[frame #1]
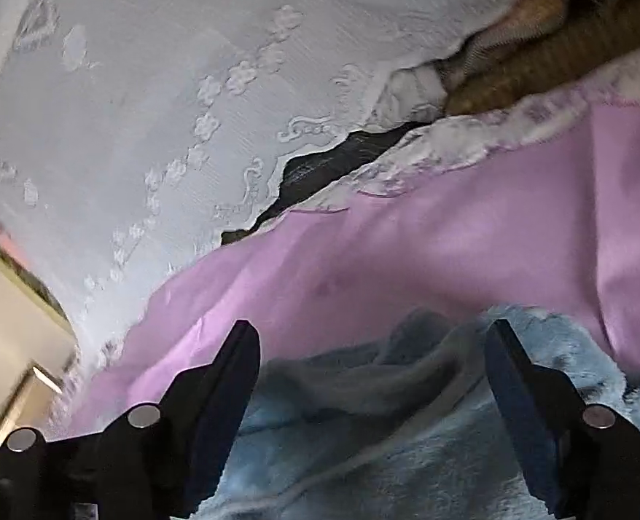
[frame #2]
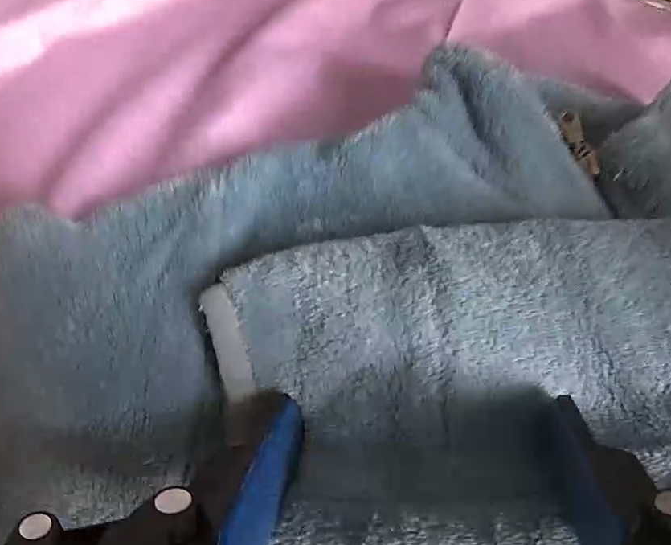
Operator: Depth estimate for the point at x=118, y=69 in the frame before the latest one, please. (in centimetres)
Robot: About 60.5 cm
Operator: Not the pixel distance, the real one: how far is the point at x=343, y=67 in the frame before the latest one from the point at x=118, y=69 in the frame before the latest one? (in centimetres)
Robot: About 37.2 cm
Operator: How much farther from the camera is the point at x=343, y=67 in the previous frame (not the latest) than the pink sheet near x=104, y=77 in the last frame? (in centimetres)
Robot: 25.2 cm
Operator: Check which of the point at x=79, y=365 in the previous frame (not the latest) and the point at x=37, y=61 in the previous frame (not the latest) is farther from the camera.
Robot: The point at x=79, y=365 in the previous frame (not the latest)
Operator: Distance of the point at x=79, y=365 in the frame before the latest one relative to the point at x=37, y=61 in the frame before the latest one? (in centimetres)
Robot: About 82.3 cm
